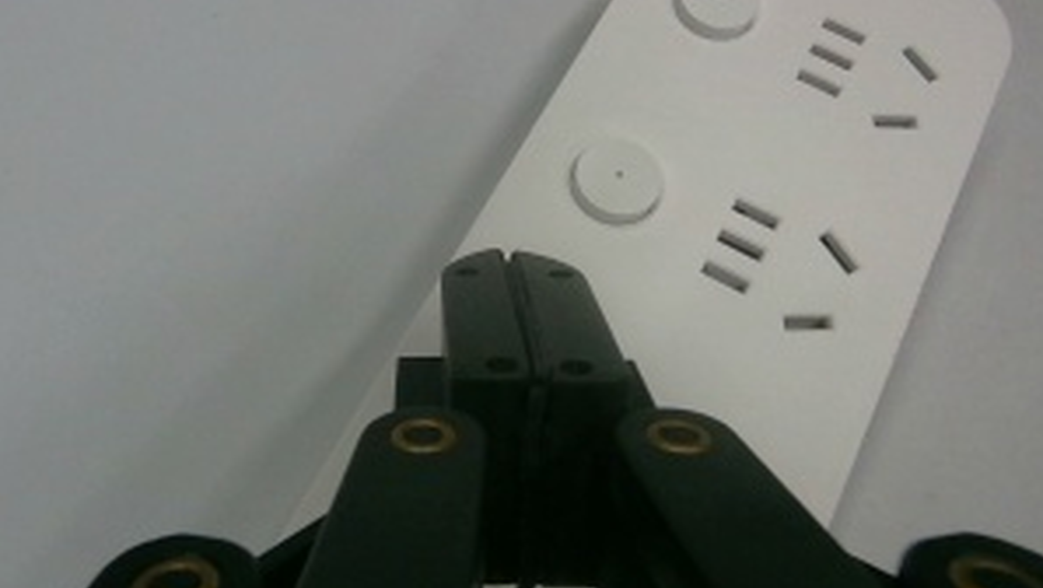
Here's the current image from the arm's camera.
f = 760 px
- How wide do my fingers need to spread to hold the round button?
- 1.5cm.
